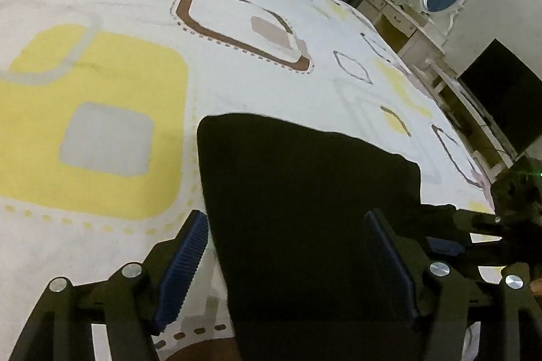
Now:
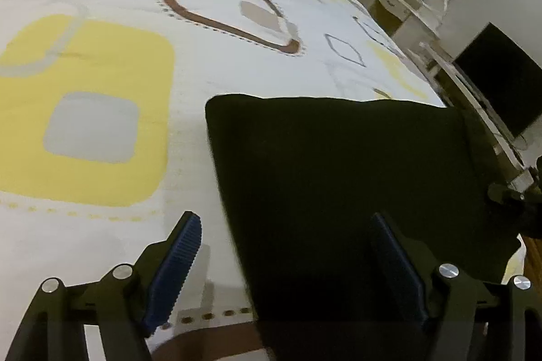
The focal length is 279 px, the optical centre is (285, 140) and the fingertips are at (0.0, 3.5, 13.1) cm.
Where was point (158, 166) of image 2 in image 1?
[173, 181]
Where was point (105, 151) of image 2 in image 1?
[121, 164]
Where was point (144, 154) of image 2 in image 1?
[159, 168]
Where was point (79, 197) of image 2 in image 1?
[94, 209]
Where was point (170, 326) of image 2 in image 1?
[175, 337]
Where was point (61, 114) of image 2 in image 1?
[77, 125]
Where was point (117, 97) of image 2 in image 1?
[132, 110]
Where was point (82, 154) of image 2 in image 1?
[98, 167]
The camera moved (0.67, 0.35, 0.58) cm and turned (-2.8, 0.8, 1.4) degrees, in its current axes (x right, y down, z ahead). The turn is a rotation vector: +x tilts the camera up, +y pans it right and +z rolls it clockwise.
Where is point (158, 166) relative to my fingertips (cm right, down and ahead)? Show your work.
Match in image 1: (173, 181)
Lens distortion: too large to triangulate
Depth ≈ 17.9 cm
Right of the camera ≈ -8.8 cm
Down from the camera ≈ 1.8 cm
Offset = (right, down, depth) - fingertips = (-8.8, 1.8, 17.9) - (0.0, 3.5, 13.1) = (-8.8, -1.7, 4.8) cm
Is that point where the fingertips would close? no
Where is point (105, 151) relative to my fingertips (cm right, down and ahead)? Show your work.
Match in image 1: (121, 164)
Lens distortion: too large to triangulate
Depth ≈ 15.9 cm
Right of the camera ≈ -12.2 cm
Down from the camera ≈ 0.7 cm
Offset = (right, down, depth) - fingertips = (-12.2, 0.7, 15.9) - (0.0, 3.5, 13.1) = (-12.2, -2.8, 2.8) cm
Is that point where the fingertips would close? no
